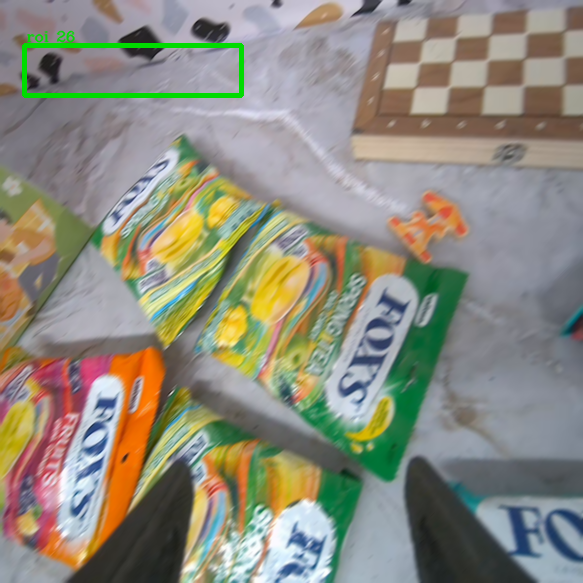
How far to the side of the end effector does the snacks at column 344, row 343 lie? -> Right by 3.2 centimetres
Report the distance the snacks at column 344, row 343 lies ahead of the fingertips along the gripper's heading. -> 11.7 centimetres
